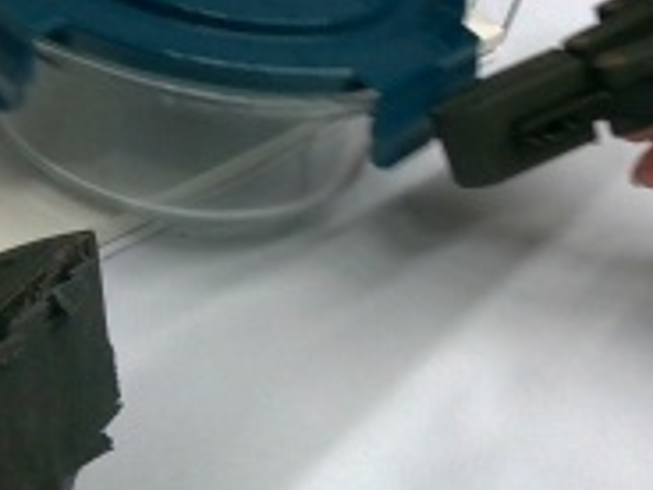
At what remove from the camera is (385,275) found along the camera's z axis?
0.837ft

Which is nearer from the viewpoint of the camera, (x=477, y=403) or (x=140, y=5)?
(x=140, y=5)

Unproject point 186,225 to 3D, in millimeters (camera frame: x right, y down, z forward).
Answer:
(-42, -6, 243)

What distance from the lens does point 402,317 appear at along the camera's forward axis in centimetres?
24.3

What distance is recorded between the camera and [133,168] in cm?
21.9

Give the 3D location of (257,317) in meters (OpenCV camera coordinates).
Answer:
(-0.020, 0.021, 0.230)

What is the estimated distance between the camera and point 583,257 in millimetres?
287

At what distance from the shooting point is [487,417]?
223mm

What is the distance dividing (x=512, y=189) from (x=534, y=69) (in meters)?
0.111

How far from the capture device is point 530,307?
10.22 inches

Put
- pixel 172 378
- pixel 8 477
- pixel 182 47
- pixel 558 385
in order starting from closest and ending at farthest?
pixel 8 477
pixel 182 47
pixel 172 378
pixel 558 385

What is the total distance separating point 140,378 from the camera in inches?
8.17

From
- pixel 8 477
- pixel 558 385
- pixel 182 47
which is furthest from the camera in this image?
pixel 558 385

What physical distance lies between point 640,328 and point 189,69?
0.178m

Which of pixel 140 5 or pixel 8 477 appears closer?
pixel 8 477

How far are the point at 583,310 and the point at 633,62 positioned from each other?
0.345 feet

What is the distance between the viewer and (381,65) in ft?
0.678

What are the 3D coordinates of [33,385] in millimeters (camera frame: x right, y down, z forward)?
(-25, 12, 71)

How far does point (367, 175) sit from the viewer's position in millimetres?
291

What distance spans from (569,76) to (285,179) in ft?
0.305

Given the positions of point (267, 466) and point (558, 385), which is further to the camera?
point (558, 385)

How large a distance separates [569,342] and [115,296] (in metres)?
0.144

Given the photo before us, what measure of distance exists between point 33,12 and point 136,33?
2.4 cm
